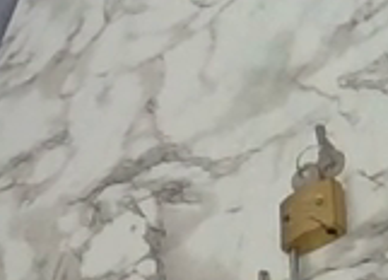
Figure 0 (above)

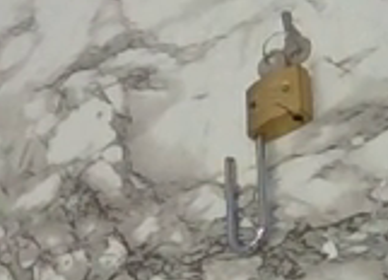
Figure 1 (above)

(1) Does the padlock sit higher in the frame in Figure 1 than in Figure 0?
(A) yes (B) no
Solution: A
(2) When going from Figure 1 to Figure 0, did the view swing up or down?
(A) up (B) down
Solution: A
